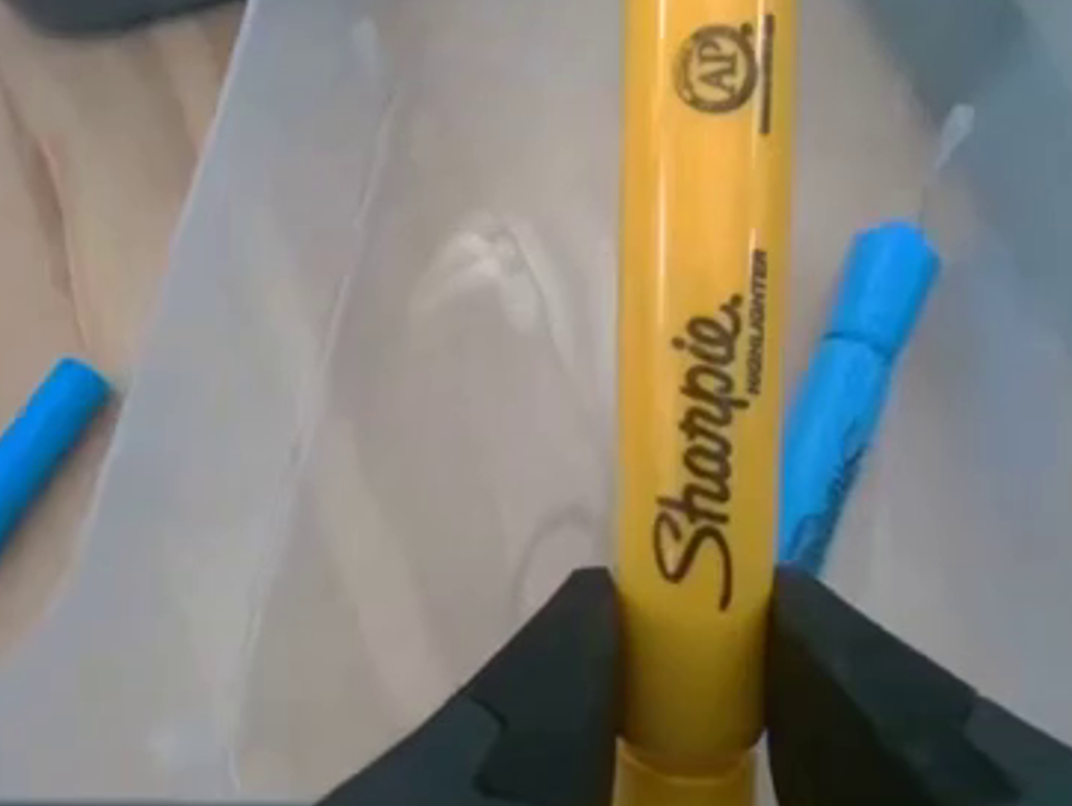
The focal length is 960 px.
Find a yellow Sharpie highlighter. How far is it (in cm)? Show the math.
Location: (706, 362)
Endpoints: (617, 474), (779, 478)
Size in pixels = sqrt((779 - 617)^2 + (478 - 474)^2) = 162 px
True size: about 1.7 cm
Depth = focal length * true size / size in pixels = 960 * 1.7 / 162 = 10.1 cm
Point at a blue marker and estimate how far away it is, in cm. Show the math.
Location: (839, 422)
Endpoints: (802, 377), (880, 407)
Size in pixels = sqrt((880 - 802)^2 + (407 - 377)^2) = 84 px
True size: about 1.6 cm
Depth = focal length * true size / size in pixels = 960 * 1.6 / 84 = 18.3 cm
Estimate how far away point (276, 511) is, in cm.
19.7
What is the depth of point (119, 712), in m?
0.187
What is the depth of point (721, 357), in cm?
9.4
